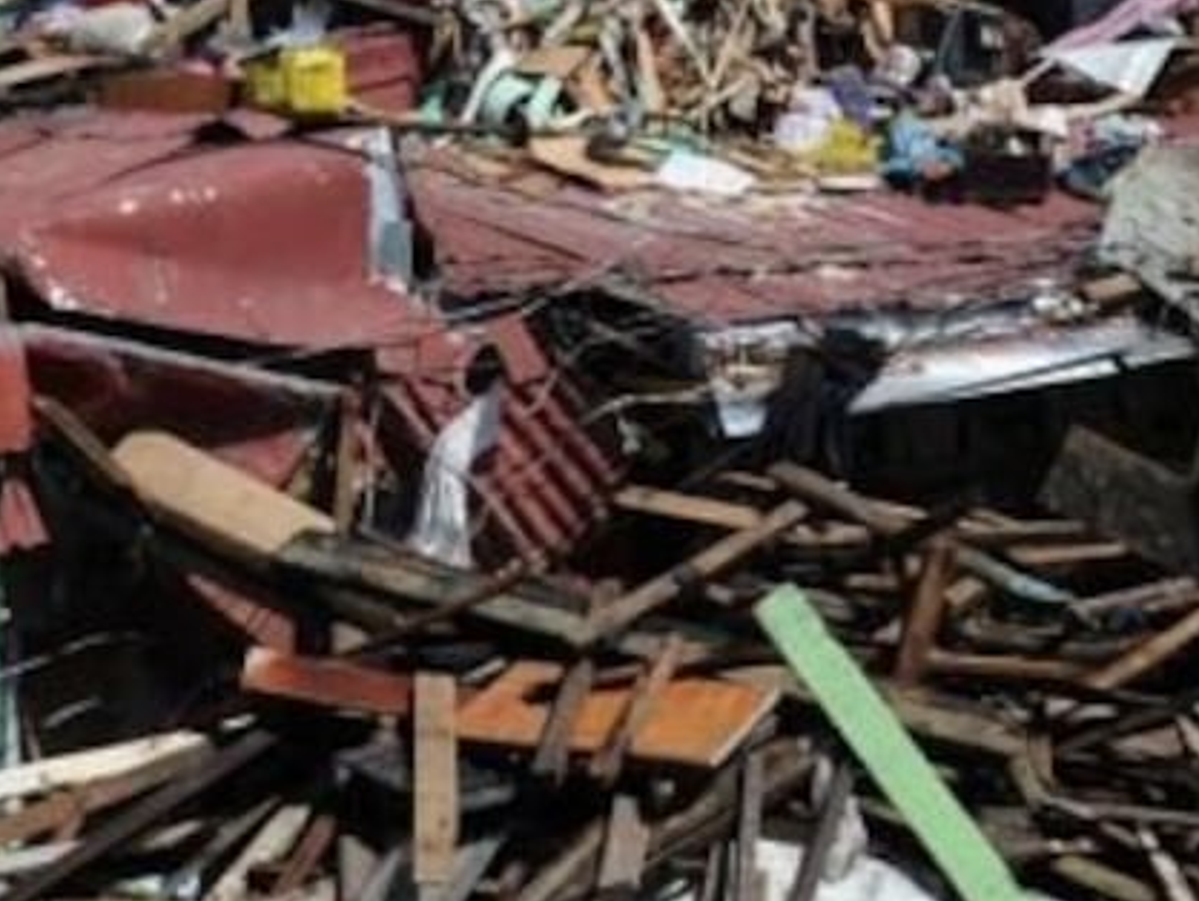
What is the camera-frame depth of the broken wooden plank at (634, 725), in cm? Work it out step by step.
Edges: (666, 654), (601, 781)
Actual span across the line of sight ≈ 39.1 cm
Span in pixels = √((666 - 601)² + (781 - 654)²) = 143 px
Focal length ≈ 3110 px
Distance = focal length × actual span / span in pixels = 3110 × 39.1 / 143 = 850.4 cm
